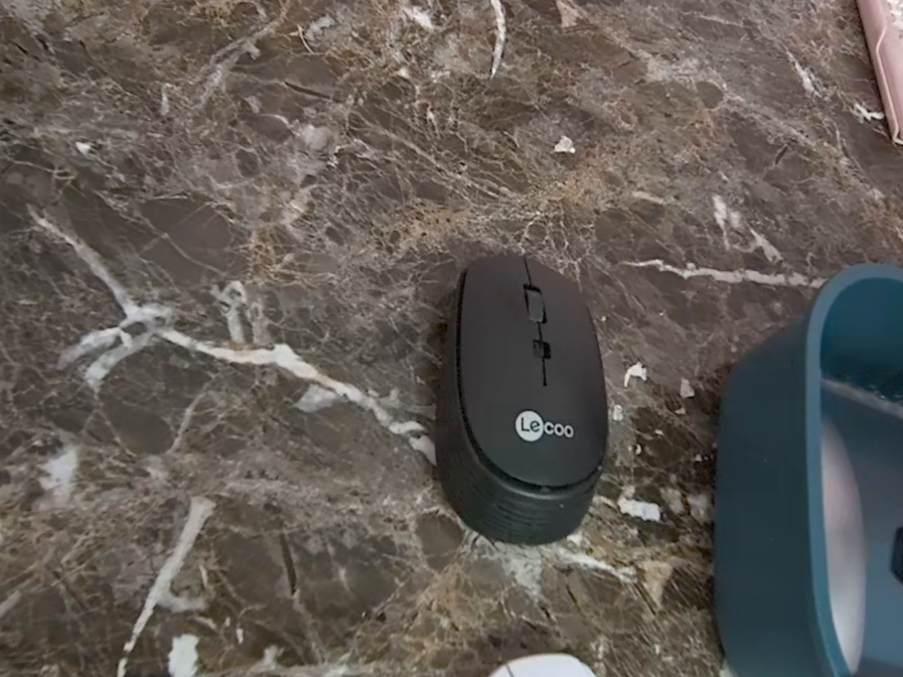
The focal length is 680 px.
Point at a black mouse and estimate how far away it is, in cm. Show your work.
Location: (519, 385)
Edges: (511, 542), (535, 260)
Apparent size = sqrt((535 - 511)^2 + (542 - 260)^2) = 283 px
True size ≈ 9.4 cm
Depth = focal length * true size / apparent size = 680 * 9.4 / 283 = 22.6 cm
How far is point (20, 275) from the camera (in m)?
0.205
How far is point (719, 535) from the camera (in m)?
0.246
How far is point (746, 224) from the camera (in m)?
0.328
